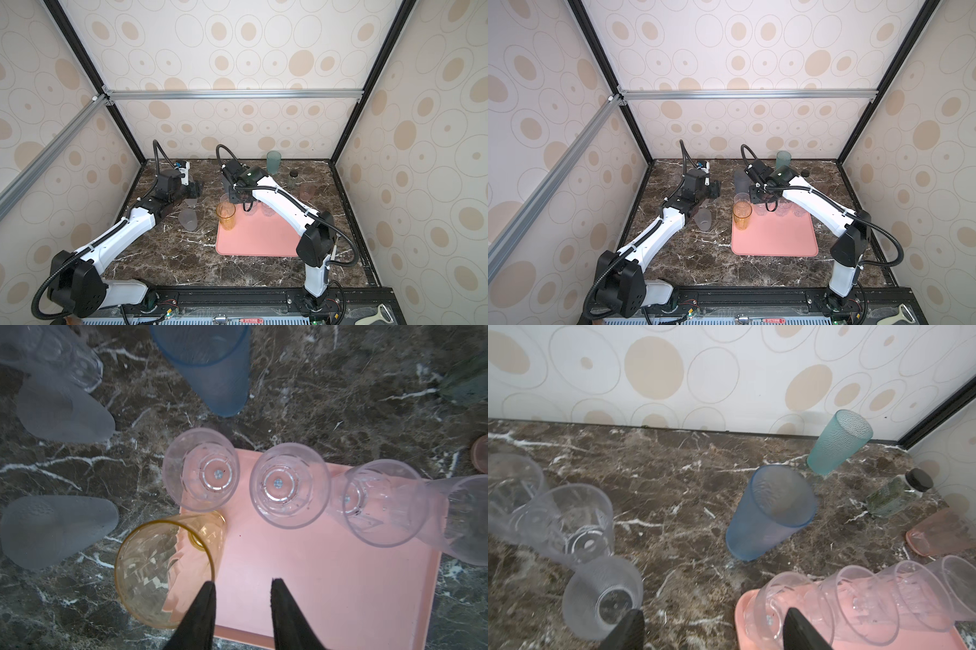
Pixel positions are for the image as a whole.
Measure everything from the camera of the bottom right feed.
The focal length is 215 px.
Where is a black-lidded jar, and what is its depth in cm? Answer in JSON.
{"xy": [899, 492], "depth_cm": 41.0}
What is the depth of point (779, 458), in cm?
49.2
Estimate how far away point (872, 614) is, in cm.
28.5
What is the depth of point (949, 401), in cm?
57.2
